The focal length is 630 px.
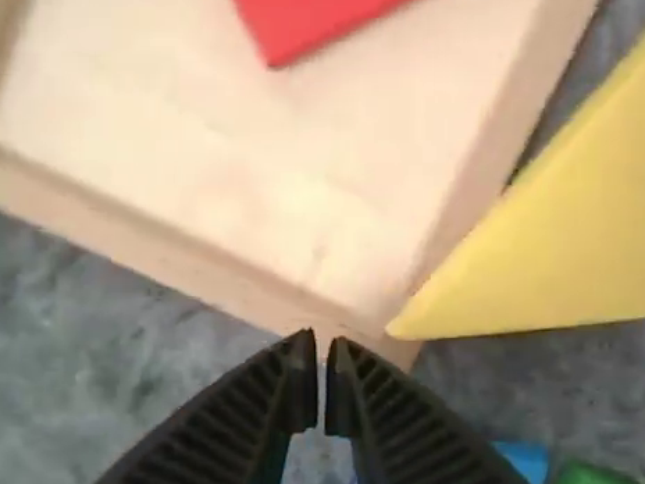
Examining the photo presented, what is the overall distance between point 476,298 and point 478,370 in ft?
0.099

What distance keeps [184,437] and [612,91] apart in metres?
0.114

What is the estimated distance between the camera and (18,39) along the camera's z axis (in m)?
0.145

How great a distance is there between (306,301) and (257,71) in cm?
5.4

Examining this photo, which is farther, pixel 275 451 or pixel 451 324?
pixel 451 324

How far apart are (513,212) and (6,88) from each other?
0.117 meters

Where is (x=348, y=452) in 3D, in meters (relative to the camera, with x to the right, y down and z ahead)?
(0.007, 0.054, 0.161)

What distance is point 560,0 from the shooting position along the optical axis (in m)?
0.138

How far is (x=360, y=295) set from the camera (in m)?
0.154

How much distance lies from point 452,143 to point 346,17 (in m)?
0.038

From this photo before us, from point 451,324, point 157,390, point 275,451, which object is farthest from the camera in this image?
point 157,390

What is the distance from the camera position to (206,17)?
14.3cm

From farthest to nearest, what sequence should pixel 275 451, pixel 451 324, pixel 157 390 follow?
pixel 157 390
pixel 451 324
pixel 275 451

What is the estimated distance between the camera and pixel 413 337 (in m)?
0.137

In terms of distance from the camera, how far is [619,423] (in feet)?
0.527

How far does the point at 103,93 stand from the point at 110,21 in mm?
16

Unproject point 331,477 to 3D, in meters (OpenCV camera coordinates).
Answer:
(0.002, 0.061, 0.162)

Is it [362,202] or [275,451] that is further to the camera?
[362,202]

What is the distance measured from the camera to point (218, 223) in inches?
5.89

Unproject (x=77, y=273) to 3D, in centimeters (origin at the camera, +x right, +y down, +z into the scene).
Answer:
(-5.8, 0.7, 15.4)

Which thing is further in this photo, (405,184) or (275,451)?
(405,184)

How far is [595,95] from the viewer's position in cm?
14.3

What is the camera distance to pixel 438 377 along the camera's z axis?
15.8 cm
